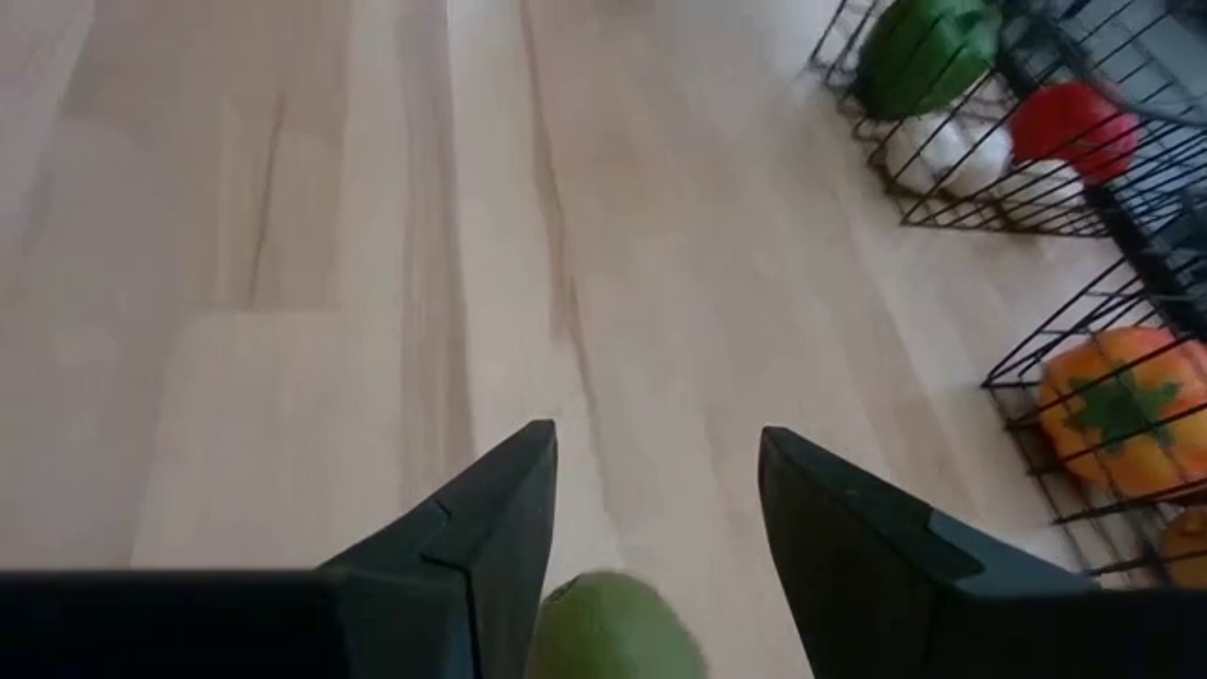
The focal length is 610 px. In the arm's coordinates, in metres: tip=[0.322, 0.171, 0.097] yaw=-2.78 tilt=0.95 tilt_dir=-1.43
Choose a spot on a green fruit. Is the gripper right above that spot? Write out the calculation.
Green fruit: at (610, 634)
Spot straight below the gripper: (538, 574)
Gap right in the image: about 0.012 m
Gap up in the image: about -0.022 m
Image right, in the arm's axes = (cos(yaw), sin(yaw)) = (cos(-2.78), sin(-2.78)) = (-0.935, -0.354)
Image up, in the arm's axes = (-sin(yaw), cos(yaw)) = (0.354, -0.935)
Move = gap right * image right + gap up * image up = 0.012 * (-0.935, -0.354) + (-0.022) * (0.354, -0.935) = (-0.019, 0.016) m
Goal = tip + move = (0.322, 0.171) + (-0.019, 0.016) = (0.303, 0.187) m
Distance to move = sqrt((-0.019)^2 + 0.016^2) = 0.025 m
Lined up (within 0.02 m)? 0.025 >= 0.02, so no
